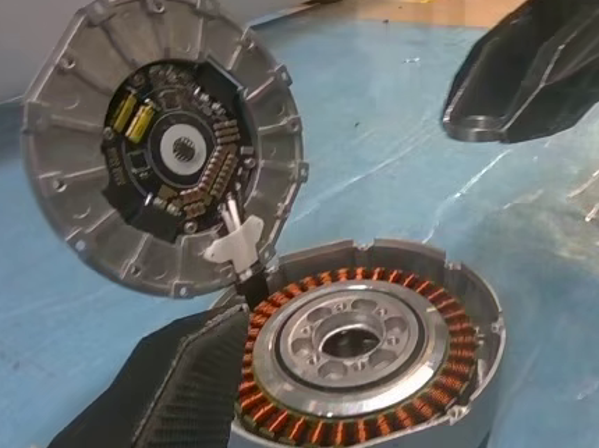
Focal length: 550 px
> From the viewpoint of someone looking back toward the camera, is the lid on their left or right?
right
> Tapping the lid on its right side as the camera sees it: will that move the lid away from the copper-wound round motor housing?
yes
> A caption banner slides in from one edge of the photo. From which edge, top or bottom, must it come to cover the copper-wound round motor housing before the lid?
bottom
